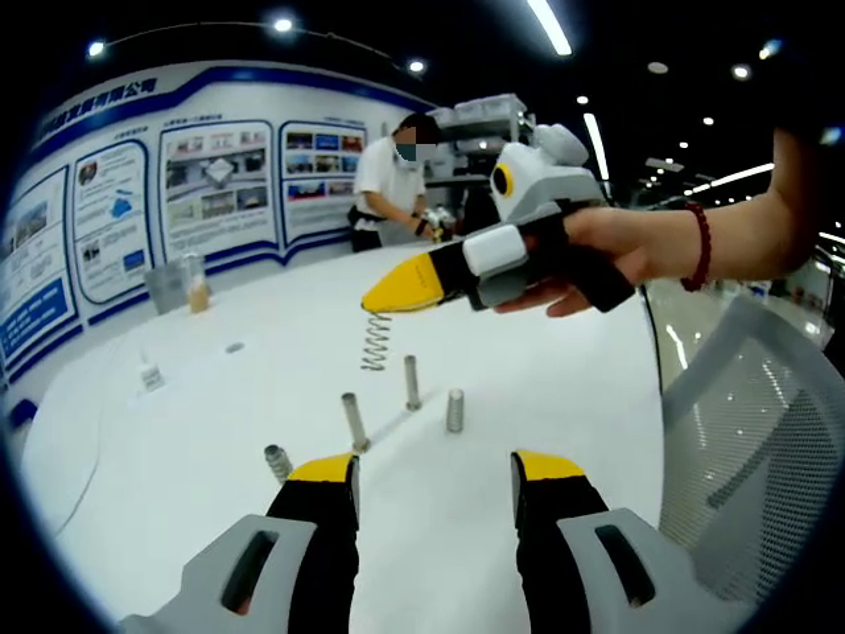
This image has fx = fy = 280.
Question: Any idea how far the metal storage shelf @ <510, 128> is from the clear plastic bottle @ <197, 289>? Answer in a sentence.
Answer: The straight-line distance between the metal storage shelf @ <510, 128> and the clear plastic bottle @ <197, 289> is 2.62 m.

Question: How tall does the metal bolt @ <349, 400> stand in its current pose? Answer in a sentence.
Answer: The metal bolt @ <349, 400> rises 0.06 m from the table.

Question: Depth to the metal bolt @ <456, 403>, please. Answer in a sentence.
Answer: The camera sees the metal bolt @ <456, 403> at a depth of 0.27 m.

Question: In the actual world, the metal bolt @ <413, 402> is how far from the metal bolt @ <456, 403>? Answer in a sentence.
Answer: In the real scene, the metal bolt @ <413, 402> and the metal bolt @ <456, 403> are separated by 0.04 m, point to point.

